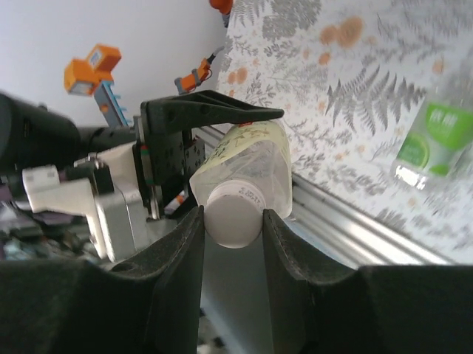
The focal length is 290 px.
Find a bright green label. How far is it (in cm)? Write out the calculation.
Position in the image: (448, 125)
Edges: (445, 146), (453, 108)
Span in pixels = sqrt((453 - 445)^2 + (146 - 108)^2) = 39 px
Real span: about 4.1 cm
Depth = focal length * real span / span in pixels = 290 * 4.1 / 39 = 30.5 cm
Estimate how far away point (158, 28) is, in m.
0.702
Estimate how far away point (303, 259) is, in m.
0.081
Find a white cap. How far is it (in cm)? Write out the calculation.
Position in the image: (235, 206)
Edges: (228, 247), (240, 180)
Span in pixels = sqrt((240 - 228)^2 + (247 - 180)^2) = 68 px
Real span: about 3.4 cm
Depth = focal length * real span / span in pixels = 290 * 3.4 / 68 = 14.5 cm
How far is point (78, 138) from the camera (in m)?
0.235
